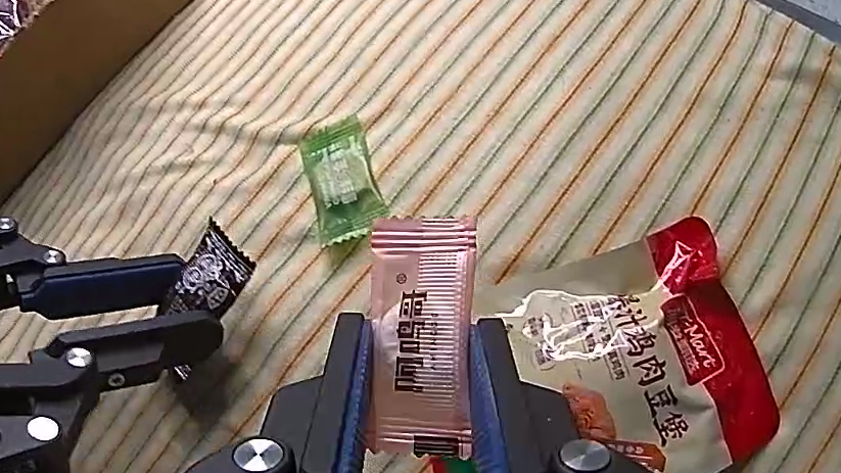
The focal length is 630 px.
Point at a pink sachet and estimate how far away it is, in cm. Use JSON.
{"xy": [422, 278], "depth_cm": 12.3}
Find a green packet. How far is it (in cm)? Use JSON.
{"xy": [337, 168], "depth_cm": 21.8}
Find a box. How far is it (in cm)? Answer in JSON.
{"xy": [99, 10], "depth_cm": 25.6}
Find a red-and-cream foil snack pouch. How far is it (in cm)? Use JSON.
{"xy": [639, 333], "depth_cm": 15.6}
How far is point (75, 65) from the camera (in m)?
0.26
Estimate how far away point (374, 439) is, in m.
0.11
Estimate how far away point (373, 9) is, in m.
0.26
